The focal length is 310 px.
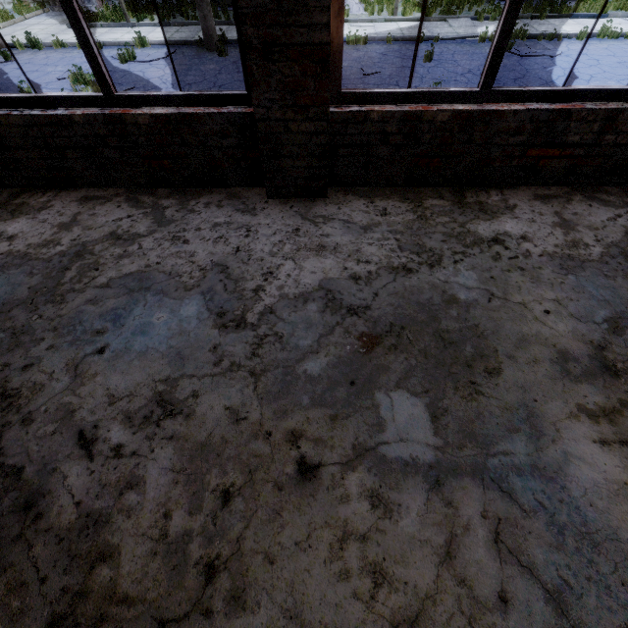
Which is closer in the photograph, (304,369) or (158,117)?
(304,369)

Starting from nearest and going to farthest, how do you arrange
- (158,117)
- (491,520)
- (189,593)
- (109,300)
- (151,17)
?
(189,593) → (491,520) → (109,300) → (158,117) → (151,17)

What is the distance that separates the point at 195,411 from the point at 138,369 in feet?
1.65

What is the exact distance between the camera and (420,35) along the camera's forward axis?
10.9 meters

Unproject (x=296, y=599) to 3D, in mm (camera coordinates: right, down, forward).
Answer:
(-71, 1181, 1301)

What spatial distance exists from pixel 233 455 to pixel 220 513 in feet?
0.85

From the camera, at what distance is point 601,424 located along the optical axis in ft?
5.62

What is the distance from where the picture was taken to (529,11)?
12.9m

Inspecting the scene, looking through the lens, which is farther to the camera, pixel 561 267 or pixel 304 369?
pixel 561 267

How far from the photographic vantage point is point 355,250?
2615 mm

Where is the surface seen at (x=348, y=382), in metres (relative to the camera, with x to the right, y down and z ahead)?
(0.21, 0.41, 1.89)

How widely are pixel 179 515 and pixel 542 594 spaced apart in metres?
1.61

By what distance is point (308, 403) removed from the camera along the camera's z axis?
181cm

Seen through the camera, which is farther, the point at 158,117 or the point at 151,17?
the point at 151,17

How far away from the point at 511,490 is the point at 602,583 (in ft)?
1.39

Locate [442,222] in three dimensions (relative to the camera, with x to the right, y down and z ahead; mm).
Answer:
(1153, -826, 2828)

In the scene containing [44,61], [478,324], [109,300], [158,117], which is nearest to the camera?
[478,324]

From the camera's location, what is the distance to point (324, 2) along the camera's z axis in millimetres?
2002

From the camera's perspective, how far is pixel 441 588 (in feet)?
4.31

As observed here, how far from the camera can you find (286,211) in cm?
297

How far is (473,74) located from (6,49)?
15895 mm

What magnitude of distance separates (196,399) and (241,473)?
0.51 m

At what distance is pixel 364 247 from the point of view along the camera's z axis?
263cm
